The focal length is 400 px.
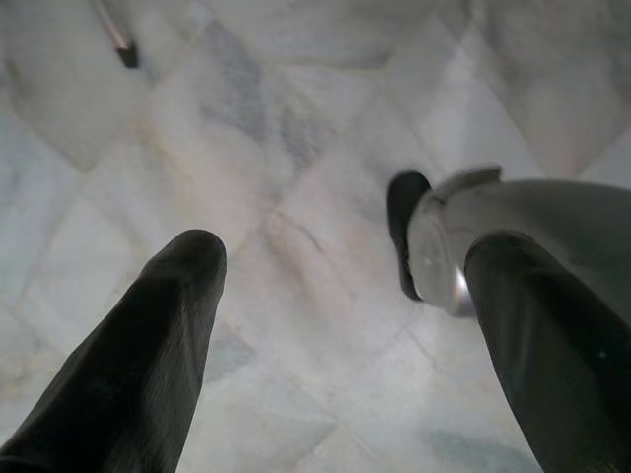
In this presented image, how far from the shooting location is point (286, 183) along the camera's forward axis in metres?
0.617

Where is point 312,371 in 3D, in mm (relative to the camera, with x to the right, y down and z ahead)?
(-11, 218, 642)

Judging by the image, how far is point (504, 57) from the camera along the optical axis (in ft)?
1.845

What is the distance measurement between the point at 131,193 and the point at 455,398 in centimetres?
60.3

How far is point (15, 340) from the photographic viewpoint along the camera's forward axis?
2.303ft

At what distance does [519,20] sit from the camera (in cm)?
55.5

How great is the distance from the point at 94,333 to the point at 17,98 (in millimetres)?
769

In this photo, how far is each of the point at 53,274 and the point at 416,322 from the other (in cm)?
60.5

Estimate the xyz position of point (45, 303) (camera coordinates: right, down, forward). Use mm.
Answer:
(-468, 118, 686)

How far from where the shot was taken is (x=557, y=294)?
7.1cm

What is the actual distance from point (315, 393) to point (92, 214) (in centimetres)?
46.6

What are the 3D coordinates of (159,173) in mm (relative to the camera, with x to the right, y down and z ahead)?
(-253, -96, 636)

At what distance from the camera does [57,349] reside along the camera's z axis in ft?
2.274

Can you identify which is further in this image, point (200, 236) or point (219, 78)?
point (219, 78)

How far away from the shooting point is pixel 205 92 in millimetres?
611

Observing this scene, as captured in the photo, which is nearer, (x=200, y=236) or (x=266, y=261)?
(x=200, y=236)

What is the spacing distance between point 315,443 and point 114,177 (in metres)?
0.538

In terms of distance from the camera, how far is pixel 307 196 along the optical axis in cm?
61.6

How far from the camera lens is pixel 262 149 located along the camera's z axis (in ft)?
2.014
